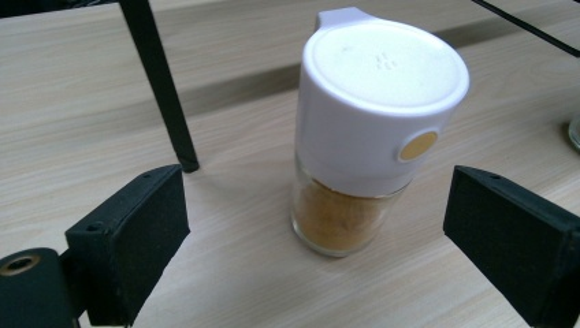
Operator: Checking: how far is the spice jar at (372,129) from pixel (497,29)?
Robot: Estimated: 43 cm.
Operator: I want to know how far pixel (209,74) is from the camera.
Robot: The depth is 30 cm.
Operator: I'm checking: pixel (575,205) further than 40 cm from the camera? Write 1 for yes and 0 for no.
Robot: 0
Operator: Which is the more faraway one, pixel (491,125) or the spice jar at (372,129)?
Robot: Pixel (491,125) is deeper.
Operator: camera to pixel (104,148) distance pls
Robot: About 23 cm.
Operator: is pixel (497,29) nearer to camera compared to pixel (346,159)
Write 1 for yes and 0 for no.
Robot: 0
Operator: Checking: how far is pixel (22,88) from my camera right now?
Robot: About 27 cm.
